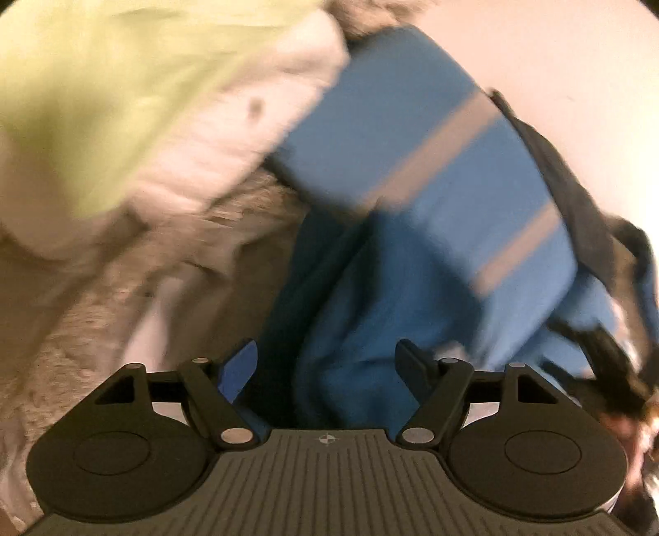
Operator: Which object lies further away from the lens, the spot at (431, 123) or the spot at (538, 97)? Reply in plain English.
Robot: I think the spot at (538, 97).
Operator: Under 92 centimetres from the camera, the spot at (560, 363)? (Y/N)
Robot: Y.
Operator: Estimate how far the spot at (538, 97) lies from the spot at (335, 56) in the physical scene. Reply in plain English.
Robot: I'd say 58.0 centimetres.
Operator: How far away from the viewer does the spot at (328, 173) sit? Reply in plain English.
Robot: 37.5 centimetres from the camera.
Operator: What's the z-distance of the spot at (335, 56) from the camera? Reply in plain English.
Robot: I'd estimate 27.8 centimetres.
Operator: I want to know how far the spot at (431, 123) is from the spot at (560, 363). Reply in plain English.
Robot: Just about 50.4 centimetres.
